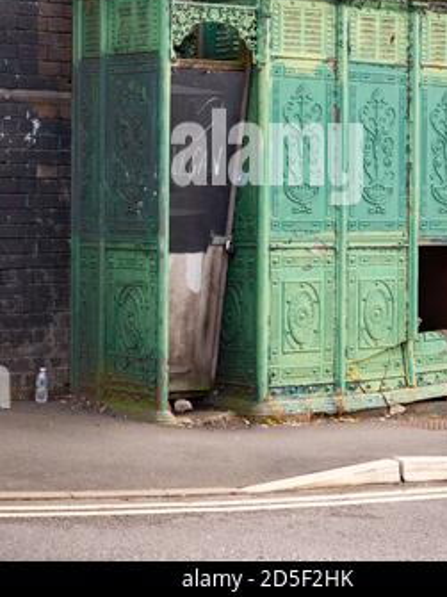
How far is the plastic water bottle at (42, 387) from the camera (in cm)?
1340.6
